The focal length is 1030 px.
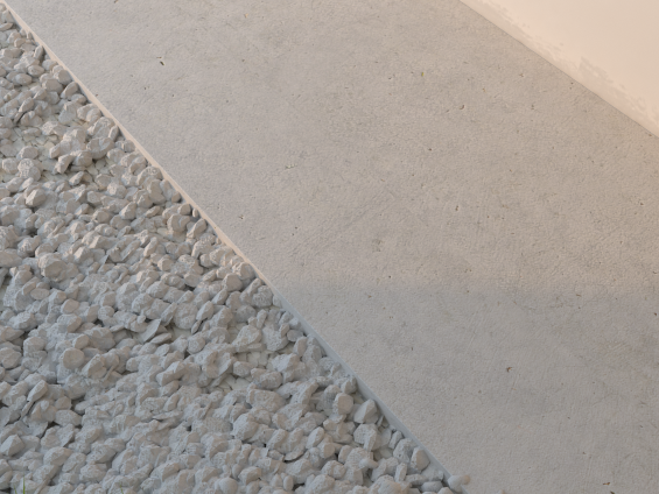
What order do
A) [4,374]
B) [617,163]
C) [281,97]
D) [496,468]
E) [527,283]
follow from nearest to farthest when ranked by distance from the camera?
[496,468] → [4,374] → [527,283] → [617,163] → [281,97]

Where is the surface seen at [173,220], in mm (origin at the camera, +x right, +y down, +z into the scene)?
(-373, -62, 2463)

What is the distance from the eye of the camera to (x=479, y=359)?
2.17m

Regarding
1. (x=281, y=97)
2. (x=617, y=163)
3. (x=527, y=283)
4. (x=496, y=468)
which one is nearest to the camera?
(x=496, y=468)

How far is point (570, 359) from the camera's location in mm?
2170

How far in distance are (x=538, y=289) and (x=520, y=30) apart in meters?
0.93

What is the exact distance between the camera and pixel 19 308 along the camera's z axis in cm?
229

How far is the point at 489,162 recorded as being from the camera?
8.52ft

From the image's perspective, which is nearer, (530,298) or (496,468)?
(496,468)

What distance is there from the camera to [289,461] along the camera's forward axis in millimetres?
2043

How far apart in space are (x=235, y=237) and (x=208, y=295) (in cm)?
17

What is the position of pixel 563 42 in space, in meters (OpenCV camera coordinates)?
(0.63, -0.55, 2.80)

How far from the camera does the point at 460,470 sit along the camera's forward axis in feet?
6.51

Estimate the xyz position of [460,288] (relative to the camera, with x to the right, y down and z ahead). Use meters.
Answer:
(0.29, 0.09, 2.31)

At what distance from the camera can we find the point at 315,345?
7.29 feet

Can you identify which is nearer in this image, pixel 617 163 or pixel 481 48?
pixel 617 163

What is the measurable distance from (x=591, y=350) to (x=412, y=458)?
1.56 ft

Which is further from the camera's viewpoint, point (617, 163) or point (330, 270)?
point (617, 163)

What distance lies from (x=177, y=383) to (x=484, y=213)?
842 mm

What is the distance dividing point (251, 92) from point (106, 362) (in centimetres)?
94

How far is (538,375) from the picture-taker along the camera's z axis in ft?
7.02

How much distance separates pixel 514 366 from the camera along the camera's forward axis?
2.16 metres

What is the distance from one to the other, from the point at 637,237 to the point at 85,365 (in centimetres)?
129
